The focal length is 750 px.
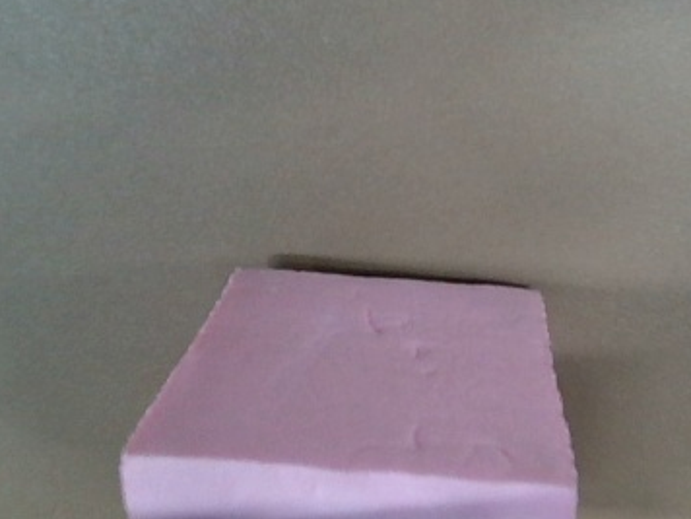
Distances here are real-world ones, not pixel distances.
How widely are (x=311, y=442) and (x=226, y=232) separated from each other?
7.1 cm

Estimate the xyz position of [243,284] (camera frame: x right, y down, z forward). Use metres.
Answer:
(-0.019, 0.005, 0.146)

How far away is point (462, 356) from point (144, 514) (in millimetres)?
52

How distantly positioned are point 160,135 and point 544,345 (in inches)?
3.46

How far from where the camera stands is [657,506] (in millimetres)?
173

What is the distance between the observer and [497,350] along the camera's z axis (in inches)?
4.94

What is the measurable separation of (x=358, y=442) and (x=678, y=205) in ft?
0.267

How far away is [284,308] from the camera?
5.40 inches

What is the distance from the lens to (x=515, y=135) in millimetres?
142

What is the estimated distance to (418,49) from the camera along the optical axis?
138 mm

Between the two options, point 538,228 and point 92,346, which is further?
point 92,346

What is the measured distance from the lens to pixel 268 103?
0.490ft

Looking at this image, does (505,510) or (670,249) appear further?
(670,249)

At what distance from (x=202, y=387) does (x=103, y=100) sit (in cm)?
7.2

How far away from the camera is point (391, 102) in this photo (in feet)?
0.472

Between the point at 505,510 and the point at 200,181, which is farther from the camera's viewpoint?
the point at 200,181

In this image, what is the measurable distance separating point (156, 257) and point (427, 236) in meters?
0.061

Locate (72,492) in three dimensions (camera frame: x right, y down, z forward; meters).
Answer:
(-0.071, 0.061, 0.208)

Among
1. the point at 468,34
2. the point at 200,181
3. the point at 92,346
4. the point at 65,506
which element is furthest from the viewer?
the point at 65,506

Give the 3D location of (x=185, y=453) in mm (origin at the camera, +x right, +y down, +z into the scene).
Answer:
(-20, 25, 101)

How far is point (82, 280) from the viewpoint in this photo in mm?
178

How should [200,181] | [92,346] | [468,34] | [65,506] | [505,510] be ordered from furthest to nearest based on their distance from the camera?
[65,506]
[92,346]
[200,181]
[468,34]
[505,510]

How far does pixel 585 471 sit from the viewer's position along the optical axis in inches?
6.80
